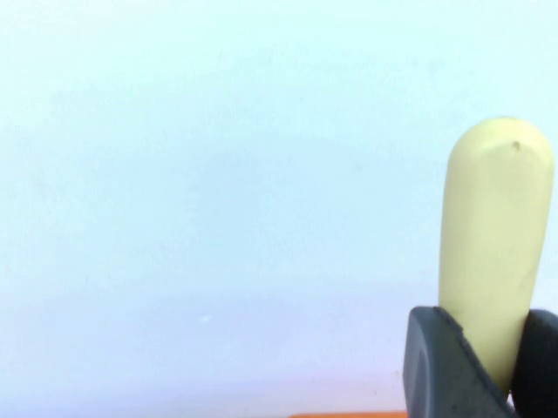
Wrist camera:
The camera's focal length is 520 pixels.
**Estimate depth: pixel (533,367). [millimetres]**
105mm

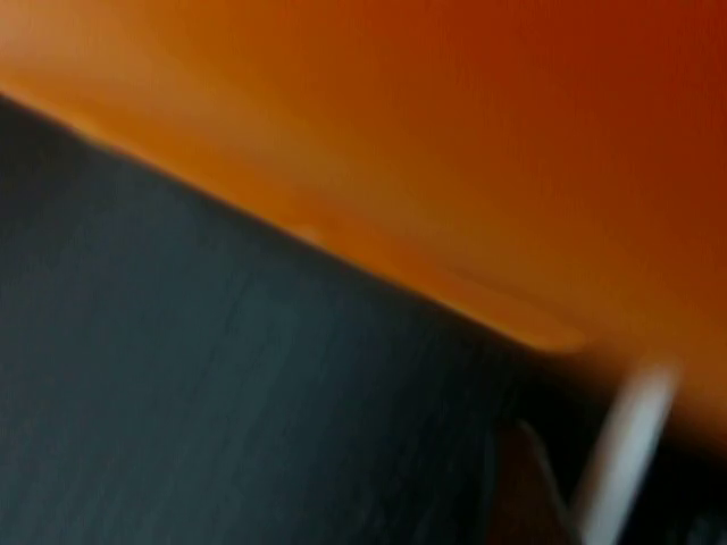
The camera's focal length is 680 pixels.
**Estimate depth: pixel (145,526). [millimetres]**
144mm

